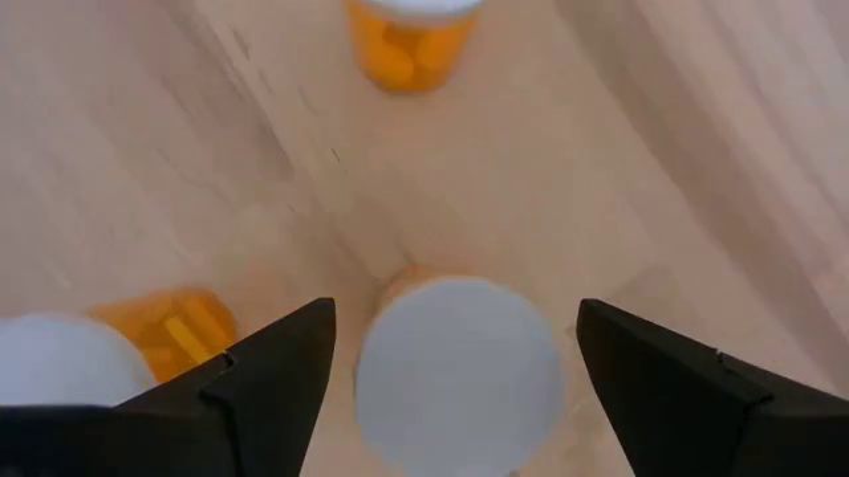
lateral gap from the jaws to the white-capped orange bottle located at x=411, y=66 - 0.5 inches to the left
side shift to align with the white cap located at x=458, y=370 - 0.1 inches to the left
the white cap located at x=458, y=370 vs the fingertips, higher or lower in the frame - lower
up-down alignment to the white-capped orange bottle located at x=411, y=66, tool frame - 2.4 inches up
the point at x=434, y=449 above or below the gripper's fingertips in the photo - below
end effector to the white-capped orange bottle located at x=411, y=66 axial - 2.2 inches
